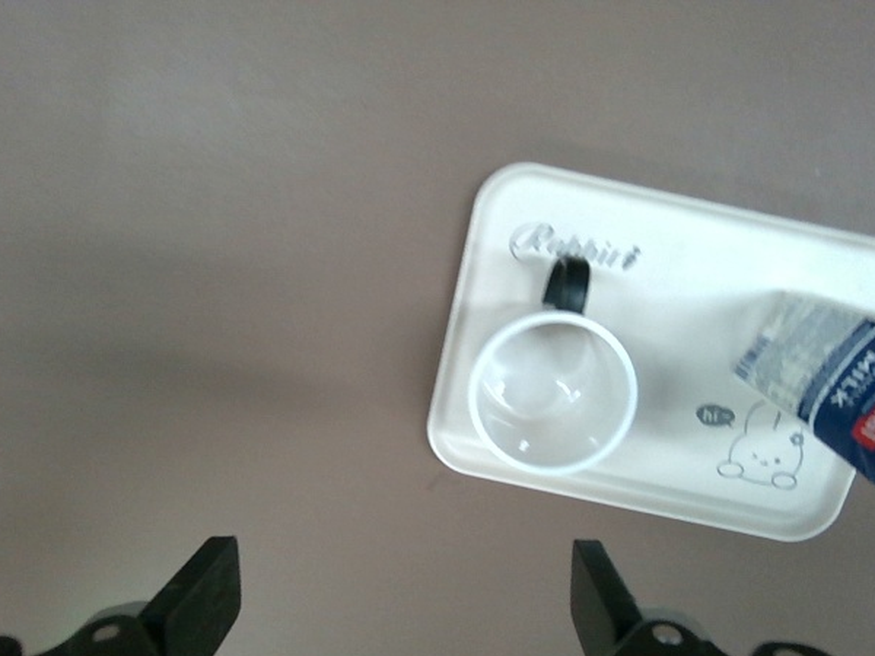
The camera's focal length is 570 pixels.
- Ignoring left-right and up-down, how far ahead of the fingers along the approach axis is the tray at (670, 279)? Use a full sentence.
- Looking down the gripper's axis, the fingertips are behind the tray at (670, 279) by 0.233 meters.
- From the wrist camera, does the milk at (845, 387) show up left or right of the gripper? Use a full sentence.
- With respect to the fingers, the milk at (845, 387) is located on the right.
- To point the jaws dead-on at the tray at (670, 279), how much should they move horizontally and vertically in the gripper frame? Use a full sentence.
- The alignment correction needed for the tray at (670, 279) in the gripper's own frame is 0.168 meters to the right and 0.095 meters up.
- the 3d offset from hand to the cup at (556, 392) in hand frame
Use a full sentence.
- Along the gripper's own axes, the cup at (556, 392) is offset from the fingertips by 0.093 meters to the right, 0.014 meters up and 0.245 meters forward.
- up or down, end-effector frame, gripper line to the milk at (845, 387), how far
Use a full sentence.
- In the wrist view, the vertical jog that puts the tool tip in line with the milk at (845, 387) is 0.036 meters up.
